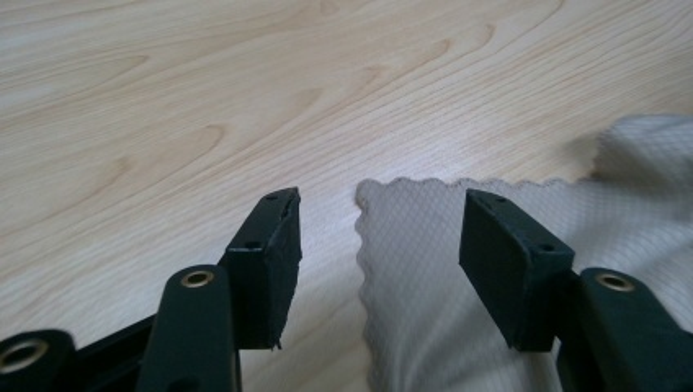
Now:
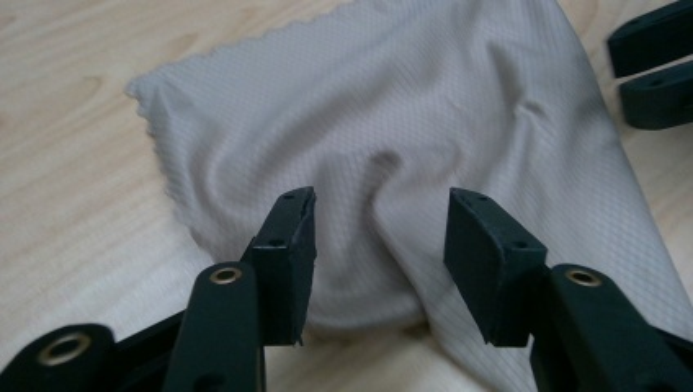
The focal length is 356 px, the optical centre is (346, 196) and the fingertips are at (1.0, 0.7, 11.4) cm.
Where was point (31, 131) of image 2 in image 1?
[154, 179]
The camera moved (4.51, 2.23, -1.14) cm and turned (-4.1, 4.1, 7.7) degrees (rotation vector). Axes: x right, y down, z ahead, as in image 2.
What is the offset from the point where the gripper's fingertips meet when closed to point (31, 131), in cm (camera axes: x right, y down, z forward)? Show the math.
Same point in image 1: (154, 179)
Lens distortion: small
Without the rotation = (154, 179) rotated by (4.1, -4.1, -7.7) degrees = (117, 181)
Disparity in x = 117 - 31 = 86 px
Pixels from centre = 117 - 346 = -229 px
Depth = (focal length * move right - pixels from centre * move ahead) / disparity = (356 * 4.51 - (-229) * (-1.14)) / 86 = (1605.56 - 261.06) / 86 = 1344.5 / 86 = 15.6 cm
Right of the camera = (x - centre x) * depth / focal length = (31 - 346) * 15.6 / 356 = -13.8 cm
Down from the camera = (y - centre y) * depth / focal length = (131 - 196) * 15.6 / 356 = -2.8 cm
Offset = (right, down, depth) - fingertips = (-13.8, -2.8, 15.6) - (1.0, 0.7, 11.4) = (-14.8, -3.5, 4.2) cm
If I closed now, would that point be between the fingertips? no
